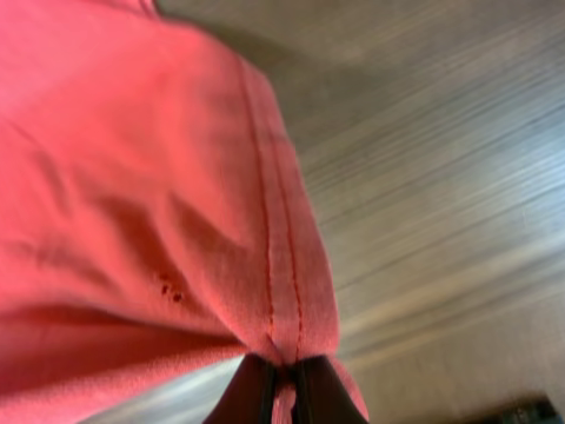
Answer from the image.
> I'd like to know the distance between the spot at column 305, row 368 and the spot at column 115, row 126. I need it in meters.
Roughly 0.190 meters.
> Determine whether the spot at column 305, row 368 or the spot at column 485, row 111 is closer to the camera.
The closer one is the spot at column 305, row 368.
> Is the spot at column 64, row 210 more than 0.4 meters from where the picture was taken? Write 1 for yes and 0 for no.
0
> Does the spot at column 115, row 126 fall at a range of less than 0.3 meters from the camera? Write 1 for yes and 0 for no.
1
> The spot at column 440, row 220 and the spot at column 123, row 262: distance, in meters?
approx 0.191 meters
> From the camera, how far is the spot at column 440, row 220, in meters?
Maybe 0.221 meters.
> What is the distance between the camera and the spot at column 123, row 262, in meters?
Maybe 0.233 meters.
> Say the depth of the spot at column 22, row 123. I need it in meters.
I'd estimate 0.220 meters.
